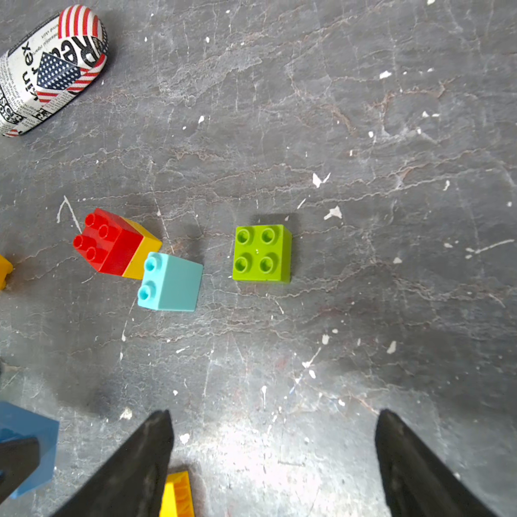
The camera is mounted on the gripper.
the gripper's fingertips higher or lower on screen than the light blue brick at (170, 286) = Lower.
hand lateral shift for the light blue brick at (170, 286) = 68 mm to the left.
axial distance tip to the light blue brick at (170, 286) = 91 mm.
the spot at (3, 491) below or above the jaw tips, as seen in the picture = Below.
